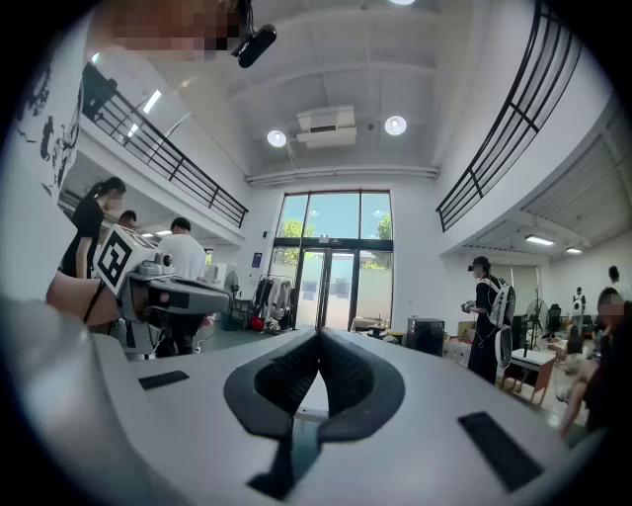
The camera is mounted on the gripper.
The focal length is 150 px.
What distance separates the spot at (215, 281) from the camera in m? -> 4.47 m.
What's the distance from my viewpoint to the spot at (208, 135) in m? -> 3.25 m.
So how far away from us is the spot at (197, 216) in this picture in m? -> 3.45 m.
